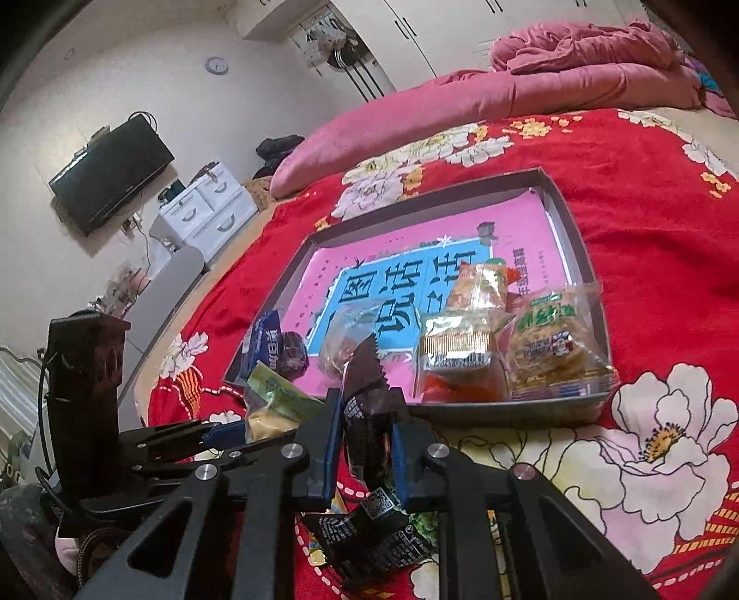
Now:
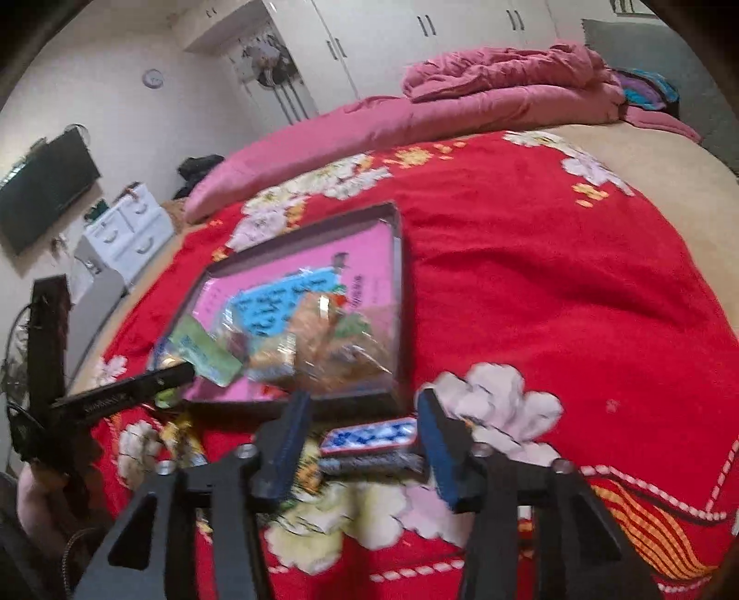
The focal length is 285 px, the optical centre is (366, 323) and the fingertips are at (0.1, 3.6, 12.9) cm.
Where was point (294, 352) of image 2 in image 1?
[487, 341]
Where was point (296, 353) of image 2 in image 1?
[488, 342]
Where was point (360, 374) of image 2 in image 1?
[571, 371]
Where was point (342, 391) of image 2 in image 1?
[547, 392]
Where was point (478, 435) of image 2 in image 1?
[677, 447]
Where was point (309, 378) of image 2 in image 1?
[502, 373]
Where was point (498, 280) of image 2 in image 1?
[667, 267]
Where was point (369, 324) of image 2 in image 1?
[572, 306]
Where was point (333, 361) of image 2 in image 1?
[532, 352]
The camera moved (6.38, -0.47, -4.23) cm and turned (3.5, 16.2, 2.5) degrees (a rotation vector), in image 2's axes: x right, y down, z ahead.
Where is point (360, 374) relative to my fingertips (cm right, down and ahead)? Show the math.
In image 1: (571, 371)
Lens distortion: too large to triangulate
Depth by eye ≈ 15.9 cm
Right of the camera = (x − centre x) × depth / focal length = (360 − 366) × 15.9 / 285 = -0.3 cm
Down from the camera = (y − centre y) × depth / focal length = (374 − 323) × 15.9 / 285 = 2.8 cm
From the fingertips = (right, down, depth) − fingertips = (-0.3, 2.8, 15.9) − (0.1, 3.6, 12.9) = (-0.4, -0.8, 3.0) cm
Would closing now pinch that exact spot? no
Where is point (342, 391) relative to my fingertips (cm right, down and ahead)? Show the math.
In image 1: (547, 392)
Lens distortion: too large to triangulate
Depth by eye ≈ 16.0 cm
Right of the camera = (x − centre x) × depth / focal length = (342 − 366) × 16.0 / 285 = -1.3 cm
Down from the camera = (y − centre y) × depth / focal length = (391 − 323) × 16.0 / 285 = 3.8 cm
From the fingertips = (right, down, depth) − fingertips = (-1.3, 3.8, 16.0) − (0.1, 3.6, 12.9) = (-1.4, 0.2, 3.1) cm
Would closing now pinch that exact spot? no
